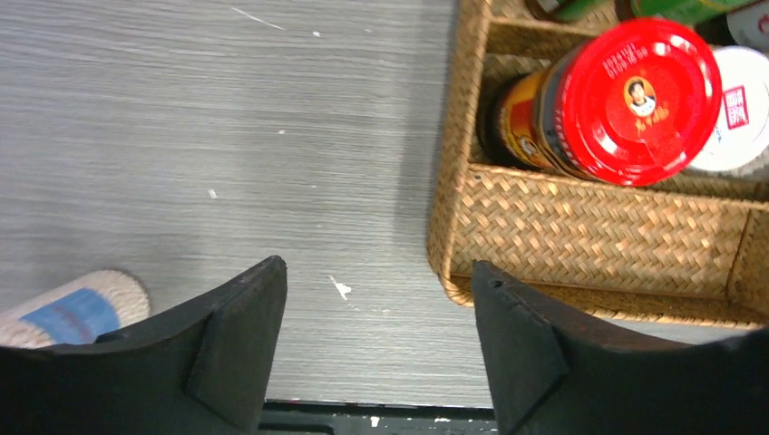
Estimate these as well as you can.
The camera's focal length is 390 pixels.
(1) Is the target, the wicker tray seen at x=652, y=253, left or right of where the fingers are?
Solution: right
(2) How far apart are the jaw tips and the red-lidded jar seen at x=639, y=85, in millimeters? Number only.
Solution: 125
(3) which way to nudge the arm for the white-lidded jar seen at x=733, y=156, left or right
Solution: right
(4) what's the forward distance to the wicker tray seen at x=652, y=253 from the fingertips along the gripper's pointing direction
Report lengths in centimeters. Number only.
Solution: 9.6
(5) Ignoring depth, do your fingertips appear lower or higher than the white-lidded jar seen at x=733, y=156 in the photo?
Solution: lower
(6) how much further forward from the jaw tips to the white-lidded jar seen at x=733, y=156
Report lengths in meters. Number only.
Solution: 0.071
